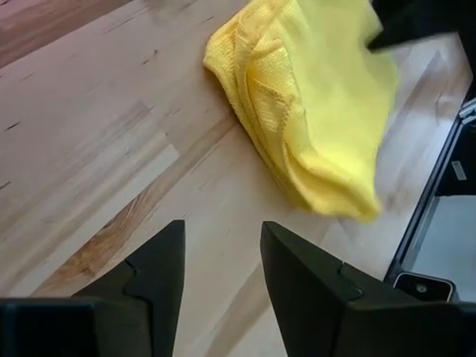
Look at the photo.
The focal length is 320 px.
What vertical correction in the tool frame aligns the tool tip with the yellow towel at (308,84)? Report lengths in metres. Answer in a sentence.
Move 0.042 metres up.
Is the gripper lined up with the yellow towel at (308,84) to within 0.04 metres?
No
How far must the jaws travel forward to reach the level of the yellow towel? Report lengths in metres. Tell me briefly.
Estimated 0.153 metres.
